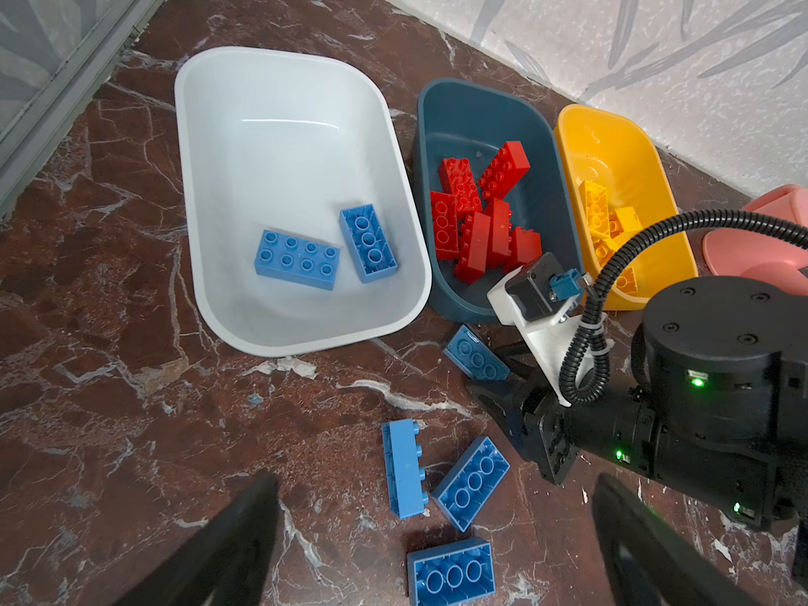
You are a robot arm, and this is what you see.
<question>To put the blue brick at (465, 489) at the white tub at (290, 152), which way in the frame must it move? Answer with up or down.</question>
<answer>Up</answer>
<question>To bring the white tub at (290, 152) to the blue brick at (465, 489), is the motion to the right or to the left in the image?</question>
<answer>Right</answer>
